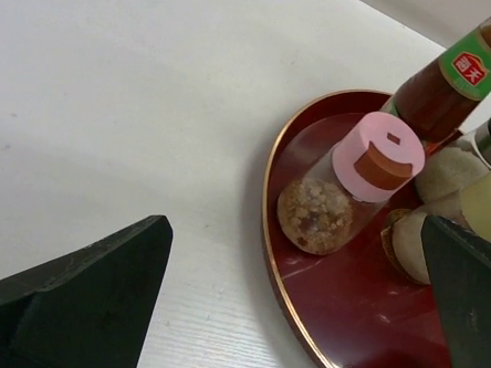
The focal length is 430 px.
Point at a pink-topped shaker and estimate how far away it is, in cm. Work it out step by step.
Location: (327, 204)
Edges: (290, 238), (411, 130)
Size in the image = sqrt((411 - 290)^2 + (238 - 130)^2) = 162 px
Real size ≈ 11.3 cm
Distance from the camera = focal length * real size / size in the image = 430 * 11.3 / 162 = 30.0 cm
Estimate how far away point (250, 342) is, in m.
0.270
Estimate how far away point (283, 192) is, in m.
0.320
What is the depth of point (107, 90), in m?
0.312
